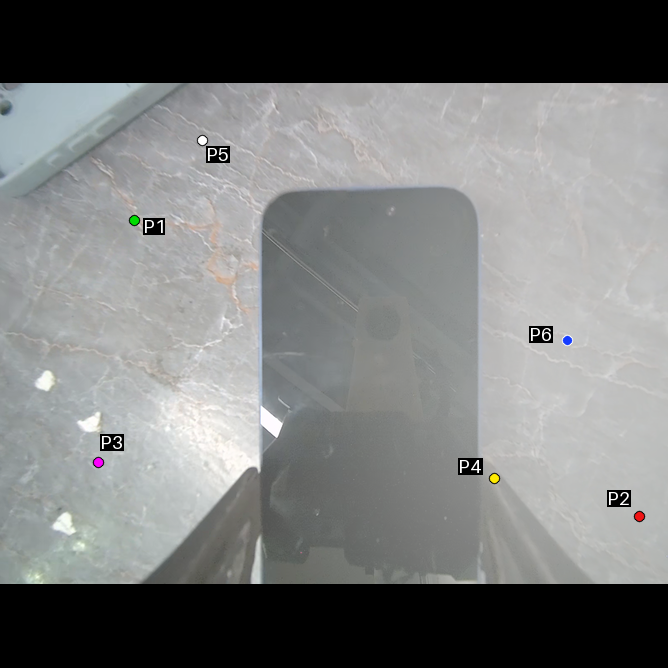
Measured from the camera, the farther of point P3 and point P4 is point P3.
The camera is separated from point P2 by 0.102m.
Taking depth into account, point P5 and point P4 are 0.184m apart.
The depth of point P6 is 0.111m.
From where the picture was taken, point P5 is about 0.145m away.
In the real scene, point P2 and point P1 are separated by 0.253m, point to point.
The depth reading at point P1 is 0.148m.
